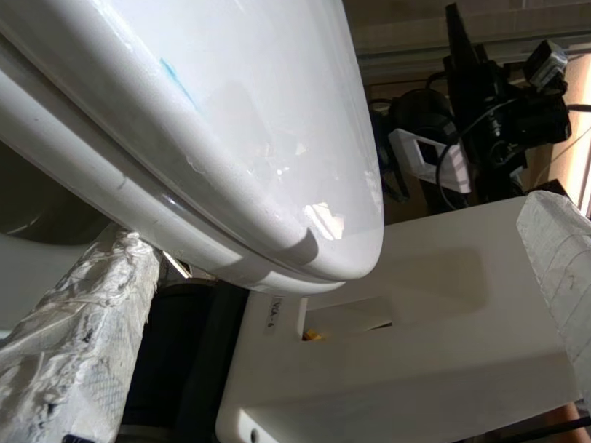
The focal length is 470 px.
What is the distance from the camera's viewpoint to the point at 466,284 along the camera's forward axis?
35.5 cm

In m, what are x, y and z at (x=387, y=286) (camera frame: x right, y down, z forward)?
(0.076, 0.054, 0.399)

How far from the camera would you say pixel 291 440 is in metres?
0.352

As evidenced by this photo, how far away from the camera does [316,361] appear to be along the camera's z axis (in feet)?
1.120

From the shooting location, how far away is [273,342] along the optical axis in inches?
14.61

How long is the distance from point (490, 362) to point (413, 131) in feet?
1.243

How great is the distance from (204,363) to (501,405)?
0.223 m

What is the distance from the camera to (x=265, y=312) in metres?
0.401

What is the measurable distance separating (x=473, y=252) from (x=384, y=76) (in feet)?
3.142

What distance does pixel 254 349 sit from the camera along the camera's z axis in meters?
0.372

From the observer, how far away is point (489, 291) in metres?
0.332

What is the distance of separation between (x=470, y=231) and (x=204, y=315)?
0.803 feet

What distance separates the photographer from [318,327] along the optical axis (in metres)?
0.394

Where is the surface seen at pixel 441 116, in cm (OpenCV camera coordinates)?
(18.3, -13.3, 61.1)

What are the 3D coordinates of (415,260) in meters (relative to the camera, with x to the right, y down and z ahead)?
(0.097, 0.031, 0.390)

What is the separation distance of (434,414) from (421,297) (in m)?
0.089

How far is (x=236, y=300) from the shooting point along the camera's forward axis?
1.379 feet
